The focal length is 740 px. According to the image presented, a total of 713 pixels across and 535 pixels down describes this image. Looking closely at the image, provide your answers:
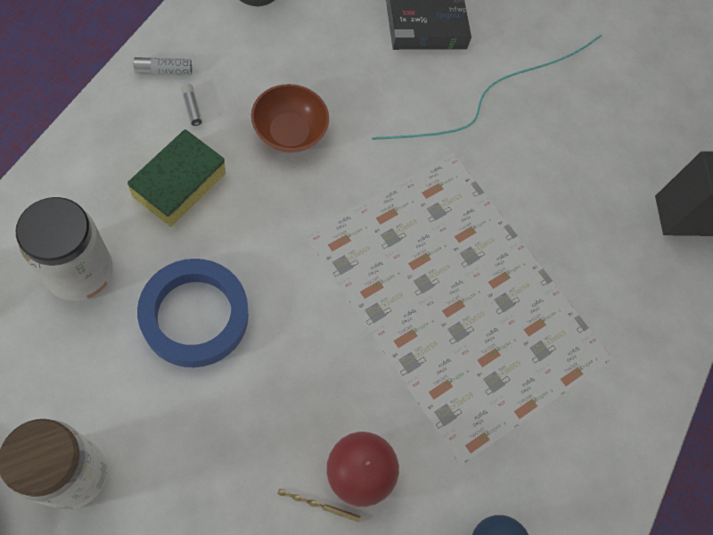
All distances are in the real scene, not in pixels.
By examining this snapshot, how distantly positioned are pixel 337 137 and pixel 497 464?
407mm

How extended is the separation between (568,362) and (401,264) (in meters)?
0.208

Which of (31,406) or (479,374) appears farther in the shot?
(479,374)

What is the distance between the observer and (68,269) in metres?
0.685

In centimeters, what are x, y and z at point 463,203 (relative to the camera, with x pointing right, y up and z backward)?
(12.3, 7.4, -85.7)

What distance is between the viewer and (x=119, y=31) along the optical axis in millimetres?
1684

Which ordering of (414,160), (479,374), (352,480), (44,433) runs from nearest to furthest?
(44,433)
(352,480)
(479,374)
(414,160)

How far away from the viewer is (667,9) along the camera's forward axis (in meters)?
1.007

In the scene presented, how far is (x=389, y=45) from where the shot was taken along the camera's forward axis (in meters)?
0.932

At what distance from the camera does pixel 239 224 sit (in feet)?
2.676

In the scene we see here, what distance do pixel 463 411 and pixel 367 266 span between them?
0.611ft

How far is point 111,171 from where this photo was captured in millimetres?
822

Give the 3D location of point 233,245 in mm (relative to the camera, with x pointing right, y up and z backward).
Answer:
(-133, 24, -805)

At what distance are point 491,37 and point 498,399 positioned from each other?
18.61 inches

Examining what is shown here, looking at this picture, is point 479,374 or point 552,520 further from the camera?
point 479,374

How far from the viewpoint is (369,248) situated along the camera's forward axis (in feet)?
2.697

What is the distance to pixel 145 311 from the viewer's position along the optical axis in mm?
742
